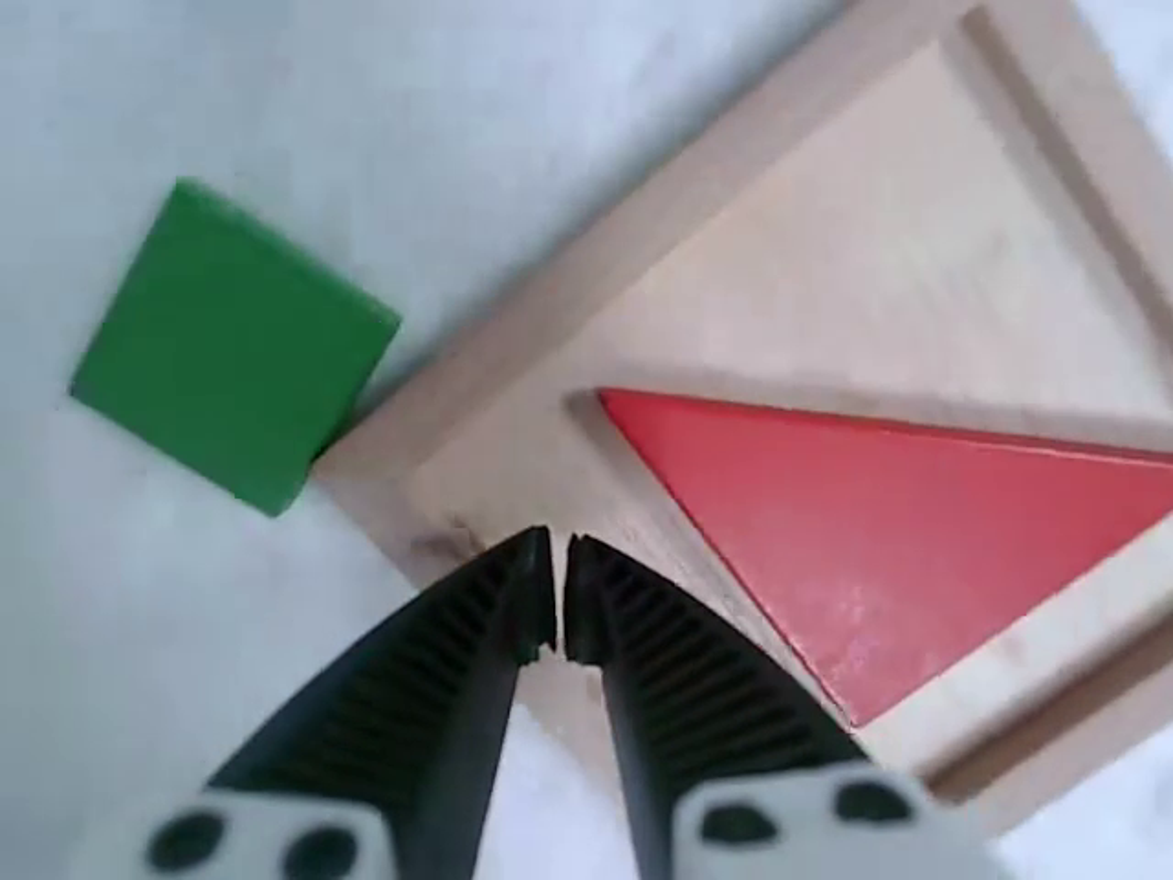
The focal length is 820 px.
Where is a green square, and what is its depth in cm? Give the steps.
Position in the image: (230, 343)
Edge pixels: (124, 282), (345, 418)
Span in pixels = sqrt((345 - 124)^2 + (418 - 282)^2) = 259 px
Real span ≈ 3.8 cm
Depth = focal length * real span / span in pixels = 820 * 3.8 / 259 = 12.0 cm
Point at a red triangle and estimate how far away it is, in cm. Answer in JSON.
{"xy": [900, 552], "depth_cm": 13.4}
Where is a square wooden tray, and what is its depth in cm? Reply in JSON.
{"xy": [625, 257], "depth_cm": 12.4}
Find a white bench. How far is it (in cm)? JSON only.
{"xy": [110, 695], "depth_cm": 14.0}
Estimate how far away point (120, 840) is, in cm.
7.0
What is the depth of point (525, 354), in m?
0.127
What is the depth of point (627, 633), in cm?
10.5
